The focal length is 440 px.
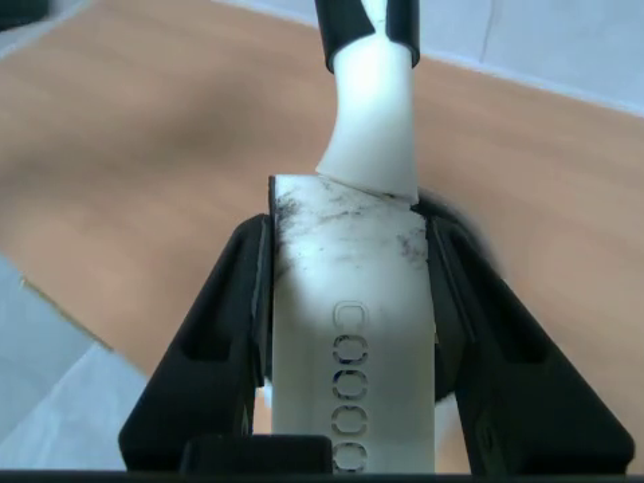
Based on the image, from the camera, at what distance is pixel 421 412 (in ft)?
0.390

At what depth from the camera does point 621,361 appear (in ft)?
1.269

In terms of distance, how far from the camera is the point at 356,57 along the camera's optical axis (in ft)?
0.450

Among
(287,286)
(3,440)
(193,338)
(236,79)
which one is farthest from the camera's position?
(3,440)

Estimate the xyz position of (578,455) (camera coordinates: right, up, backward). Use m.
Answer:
(0.038, -0.032, -0.065)

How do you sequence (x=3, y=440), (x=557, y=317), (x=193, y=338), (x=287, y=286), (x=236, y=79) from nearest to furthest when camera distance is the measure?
(x=193, y=338) < (x=287, y=286) < (x=557, y=317) < (x=236, y=79) < (x=3, y=440)

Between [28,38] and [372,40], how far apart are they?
95.1cm

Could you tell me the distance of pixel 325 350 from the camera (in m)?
0.118

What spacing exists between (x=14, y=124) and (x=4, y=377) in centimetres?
70.2

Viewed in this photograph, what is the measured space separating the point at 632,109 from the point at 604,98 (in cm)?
3.6

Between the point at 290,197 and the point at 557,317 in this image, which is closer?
the point at 290,197

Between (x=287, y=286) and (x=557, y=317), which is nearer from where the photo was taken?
(x=287, y=286)

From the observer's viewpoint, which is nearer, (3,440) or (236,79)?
(236,79)

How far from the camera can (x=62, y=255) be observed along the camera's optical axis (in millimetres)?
532

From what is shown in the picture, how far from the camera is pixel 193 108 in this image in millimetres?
683

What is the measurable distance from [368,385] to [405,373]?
1.1 centimetres

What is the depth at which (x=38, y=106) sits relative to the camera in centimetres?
74.4

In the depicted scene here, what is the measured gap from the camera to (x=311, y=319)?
4.68 inches

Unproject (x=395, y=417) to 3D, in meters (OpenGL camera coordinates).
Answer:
(0.020, -0.048, -0.118)

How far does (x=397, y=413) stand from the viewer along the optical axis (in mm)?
118

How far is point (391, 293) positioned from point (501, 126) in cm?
52.8

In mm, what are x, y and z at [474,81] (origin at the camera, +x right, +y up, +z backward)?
(221, 233, -638)

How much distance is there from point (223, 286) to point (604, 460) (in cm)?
7.8
